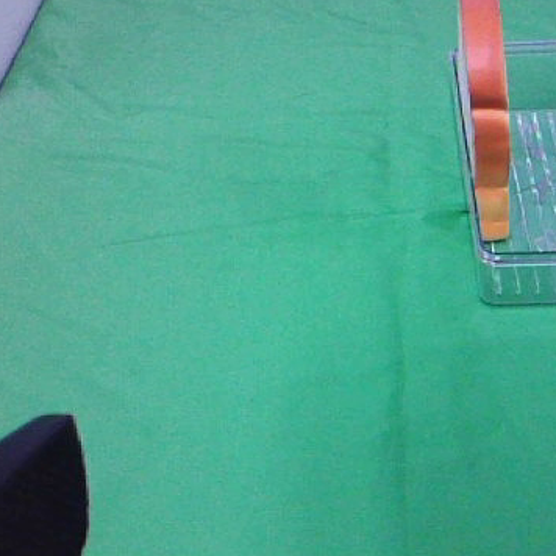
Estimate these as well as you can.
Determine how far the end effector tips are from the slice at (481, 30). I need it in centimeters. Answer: 32.2
